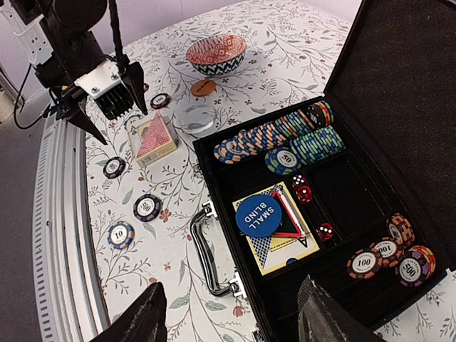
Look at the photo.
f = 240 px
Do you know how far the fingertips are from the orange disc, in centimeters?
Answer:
About 40.6 centimeters straight-line.
